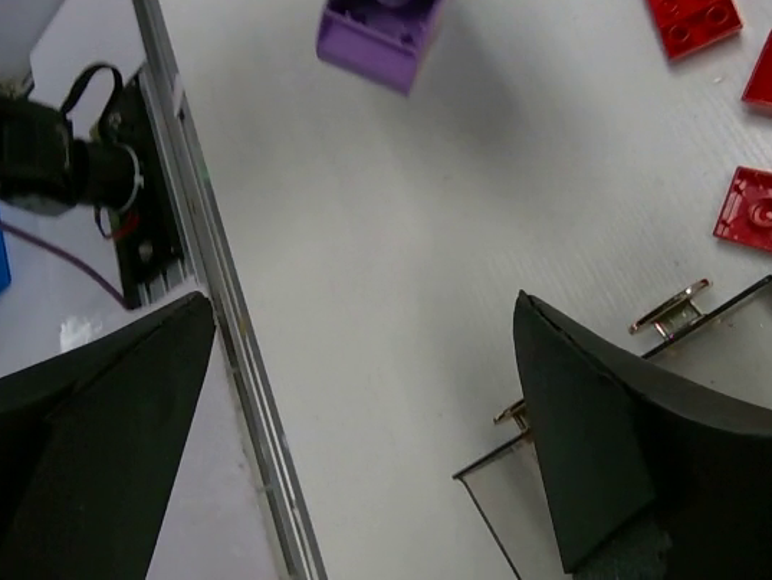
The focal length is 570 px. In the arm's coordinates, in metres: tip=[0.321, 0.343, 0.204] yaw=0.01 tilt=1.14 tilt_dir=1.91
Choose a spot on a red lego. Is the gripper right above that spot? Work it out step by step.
Red lego: at (692, 5)
Where the gripper would land: (576, 315)
Gap right in the picture ≈ 0.068 m
Gap up in the picture ≈ 0.142 m
Picture right, in the arm's axes = (cos(yaw), sin(yaw)) = (cos(0.01), sin(0.01)) = (1.000, 0.010)
Picture up, in the arm's axes = (-sin(yaw), cos(yaw)) = (-0.010, 1.000)
Move = gap right × picture right + gap up × picture up = 0.068 × (1.000, 0.010) + 0.142 × (-0.010, 1.000) = (0.067, 0.143) m
Goal = tip + move = (0.321, 0.343) + (0.067, 0.143) = (0.388, 0.486) m
Distance to move = √(0.067² + 0.143²) = 0.158 m
Lined up (within 0.02 m)? 0.158 ≥ 0.02, so no
